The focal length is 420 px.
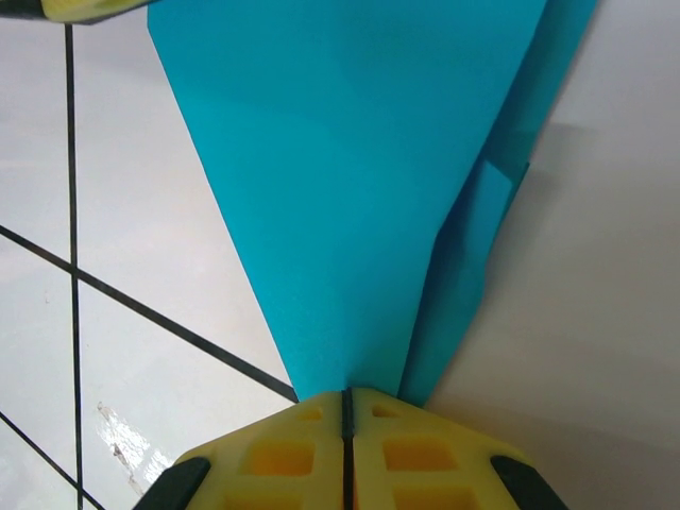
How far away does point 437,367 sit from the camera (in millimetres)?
82

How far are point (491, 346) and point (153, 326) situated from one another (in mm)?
98

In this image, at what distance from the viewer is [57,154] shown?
13.5 cm

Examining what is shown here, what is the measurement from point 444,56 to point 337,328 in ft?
0.181

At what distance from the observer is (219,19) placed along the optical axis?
0.087 meters

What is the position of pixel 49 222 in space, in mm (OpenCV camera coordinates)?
(-102, -13, 146)

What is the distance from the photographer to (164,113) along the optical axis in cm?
10.7

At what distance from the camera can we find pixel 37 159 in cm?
14.1

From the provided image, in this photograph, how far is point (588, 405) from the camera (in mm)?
71

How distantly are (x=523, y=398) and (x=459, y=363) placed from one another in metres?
0.013

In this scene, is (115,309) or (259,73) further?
(115,309)

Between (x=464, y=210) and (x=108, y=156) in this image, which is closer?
(x=464, y=210)

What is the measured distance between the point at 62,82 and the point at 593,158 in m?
0.143

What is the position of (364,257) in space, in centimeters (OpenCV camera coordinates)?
(0.5, 0.0, 8.3)

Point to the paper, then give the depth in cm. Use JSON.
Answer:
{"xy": [351, 181], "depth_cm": 8.1}

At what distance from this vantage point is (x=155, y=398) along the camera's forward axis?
5.26 inches

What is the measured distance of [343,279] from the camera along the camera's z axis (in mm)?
87

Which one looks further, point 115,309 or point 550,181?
point 115,309
